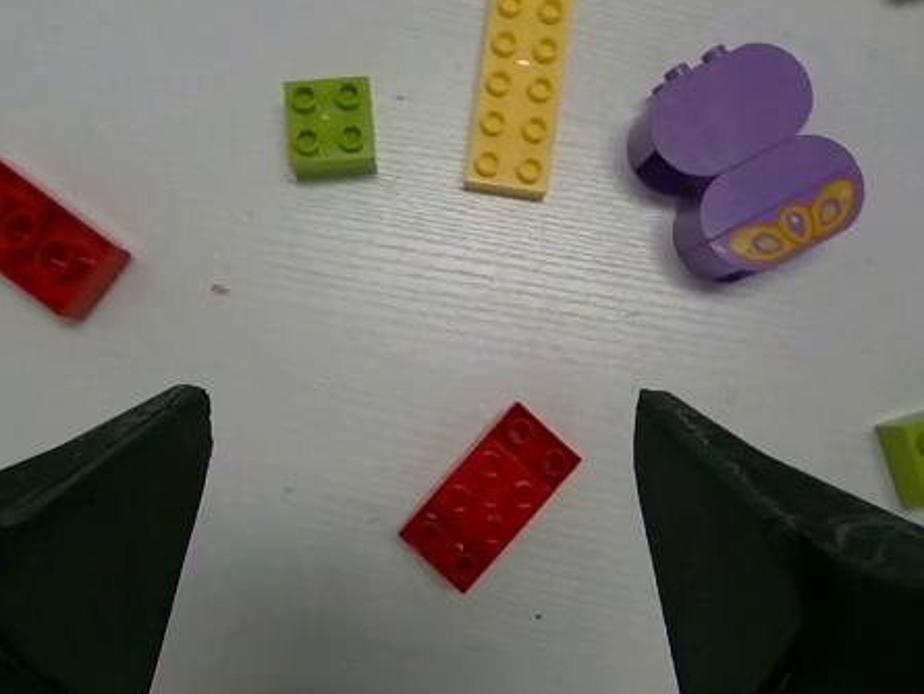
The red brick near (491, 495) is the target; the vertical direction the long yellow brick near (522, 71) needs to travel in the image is down.
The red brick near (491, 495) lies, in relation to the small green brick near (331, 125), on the right side of it in the image.
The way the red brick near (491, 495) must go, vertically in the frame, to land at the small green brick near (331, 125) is up.
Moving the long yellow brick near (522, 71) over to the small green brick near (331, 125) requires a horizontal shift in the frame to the left.
